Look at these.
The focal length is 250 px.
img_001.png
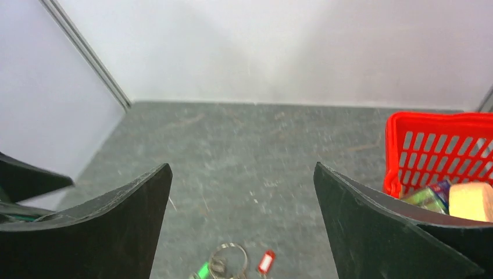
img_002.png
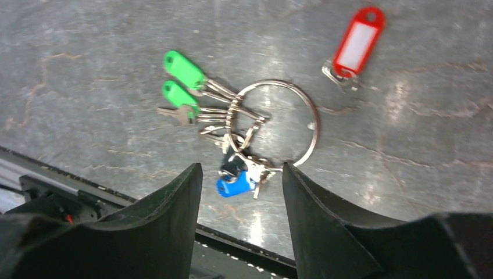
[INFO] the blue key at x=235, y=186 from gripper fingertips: 11.3 centimetres
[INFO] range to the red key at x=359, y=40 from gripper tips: 12.4 centimetres
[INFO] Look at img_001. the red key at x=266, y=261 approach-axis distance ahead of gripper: 5.3 centimetres
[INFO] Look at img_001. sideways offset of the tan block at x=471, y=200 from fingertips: Right 31.0 centimetres
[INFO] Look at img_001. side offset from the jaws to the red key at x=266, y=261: Right 4.7 centimetres
